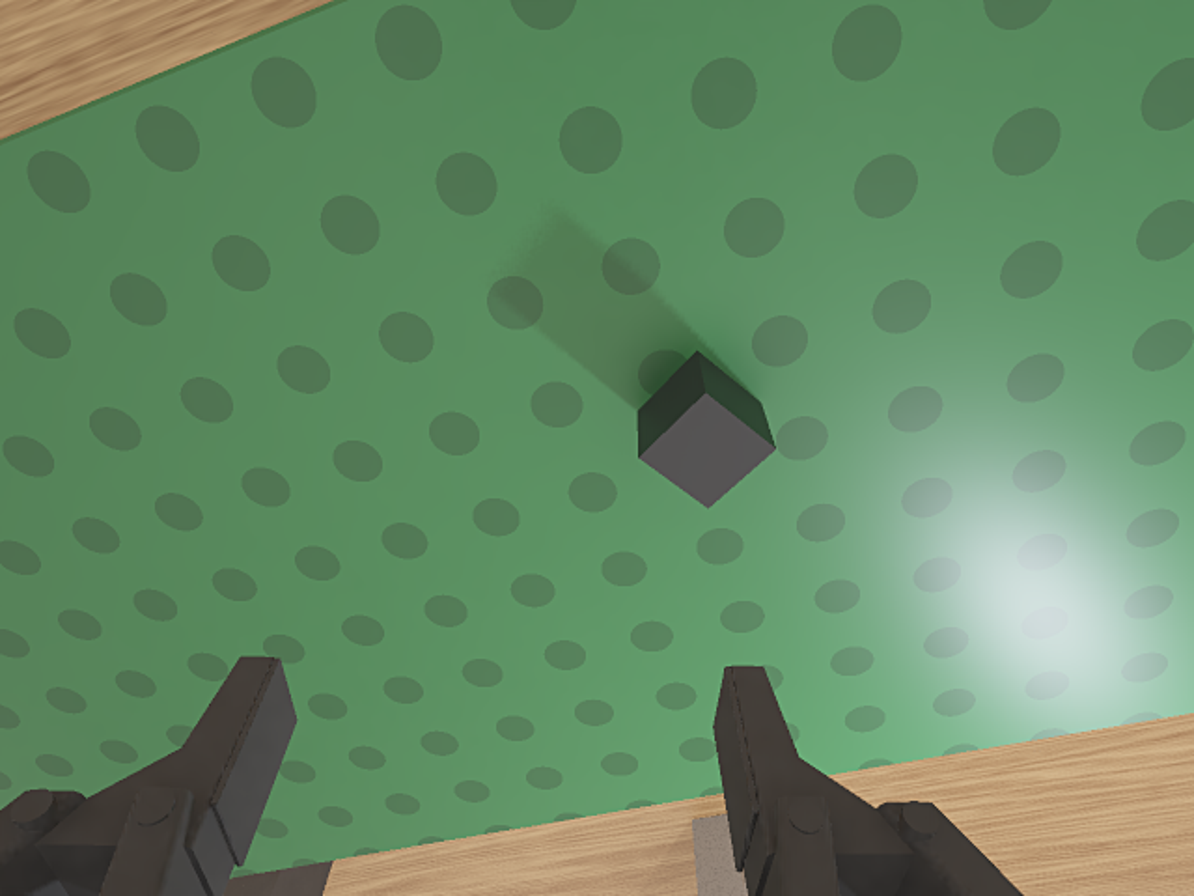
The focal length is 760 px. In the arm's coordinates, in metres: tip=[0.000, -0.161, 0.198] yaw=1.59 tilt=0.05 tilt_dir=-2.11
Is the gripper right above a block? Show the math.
Block: at (704, 432)
Where the gripper would land: (578, 248)
Error right in the image ≈ 0.059 m
Error up in the image ≈ -0.065 m
Image right, in the arm's axes = (cos(yaw), sin(yaw)) = (cos(1.59), sin(1.59)) = (-0.019, 1.000)
Image up, in the arm's axes = (-sin(yaw), cos(yaw)) = (-1.000, -0.019)
Move = error right × image right + error up × image up = 0.059 × (-0.019, 1.000) + (-0.065) × (-1.000, -0.019) = (0.064, 0.060) m
Target = tip + move = (0.000, -0.161) + (0.064, 0.060) = (0.064, -0.101) m
Distance to move = √(0.064² + 0.060²) = 0.088 m
Lined up (within 0.02 m)? 0.088 ≥ 0.02, so no
